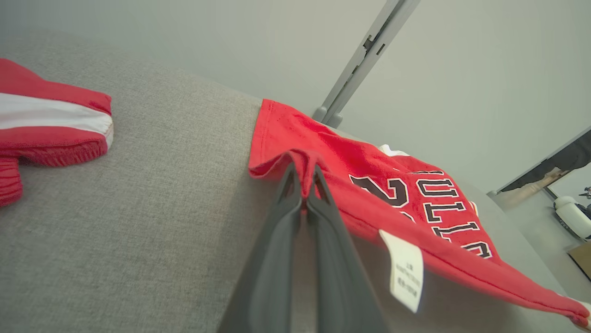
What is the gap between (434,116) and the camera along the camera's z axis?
84.2cm

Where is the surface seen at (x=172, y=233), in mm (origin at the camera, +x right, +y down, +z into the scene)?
(-93, 57, 168)

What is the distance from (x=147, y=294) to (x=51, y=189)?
0.338 feet

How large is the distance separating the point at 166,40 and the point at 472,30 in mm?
894

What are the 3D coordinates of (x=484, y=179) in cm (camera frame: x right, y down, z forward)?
(93.7, 10.5, 108.2)

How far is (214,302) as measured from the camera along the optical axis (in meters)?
0.151

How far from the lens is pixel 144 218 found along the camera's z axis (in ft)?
0.545

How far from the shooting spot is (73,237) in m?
0.139

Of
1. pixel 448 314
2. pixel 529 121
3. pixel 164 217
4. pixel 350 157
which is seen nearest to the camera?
pixel 164 217

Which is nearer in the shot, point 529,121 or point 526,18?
point 526,18

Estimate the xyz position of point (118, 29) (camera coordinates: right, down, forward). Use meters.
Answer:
(-0.478, -0.349, 0.581)

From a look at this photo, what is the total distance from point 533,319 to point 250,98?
541mm

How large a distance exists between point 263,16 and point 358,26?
0.882ft

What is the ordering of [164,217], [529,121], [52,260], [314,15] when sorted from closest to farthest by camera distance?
[52,260] → [164,217] → [314,15] → [529,121]

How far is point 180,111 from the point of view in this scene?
0.263 meters

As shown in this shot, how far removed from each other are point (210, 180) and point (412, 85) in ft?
2.539

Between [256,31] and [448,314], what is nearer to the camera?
[448,314]

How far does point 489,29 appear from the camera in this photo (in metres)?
0.645

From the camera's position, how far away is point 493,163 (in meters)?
1.011

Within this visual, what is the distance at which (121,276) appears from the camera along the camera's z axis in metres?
0.138

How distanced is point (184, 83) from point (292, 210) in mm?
304

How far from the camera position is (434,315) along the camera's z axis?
22.7 centimetres

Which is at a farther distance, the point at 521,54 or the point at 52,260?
the point at 521,54
